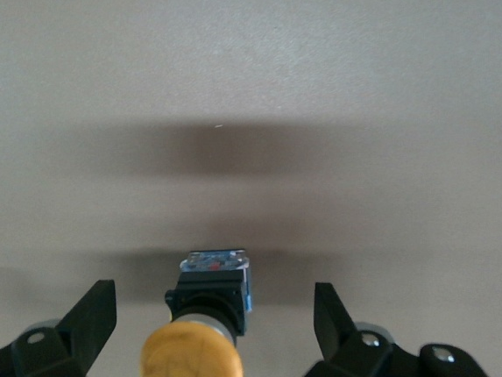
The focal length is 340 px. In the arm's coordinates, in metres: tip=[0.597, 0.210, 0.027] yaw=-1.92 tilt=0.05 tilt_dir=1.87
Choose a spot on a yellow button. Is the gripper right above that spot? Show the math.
Yellow button: at (194, 348)
Spot straight below the gripper: (218, 291)
Error right in the image ≈ -0.004 m
Error up in the image ≈ 0.004 m
Image right, in the arm's axes = (cos(yaw), sin(yaw)) = (cos(-1.92), sin(-1.92)) = (-0.342, -0.940)
Image up, in the arm's axes = (-sin(yaw), cos(yaw)) = (0.940, -0.342)
Move = error right × image right + error up × image up = -0.004 × (-0.342, -0.940) + 0.004 × (0.940, -0.342) = (0.005, 0.002) m
Target = tip + move = (0.597, 0.210) + (0.005, 0.002) = (0.602, 0.212) m
Distance to move = √(0.005² + 0.002²) = 0.005 m
Lined up (within 0.02 m)? 0.005 < 0.02, so yes
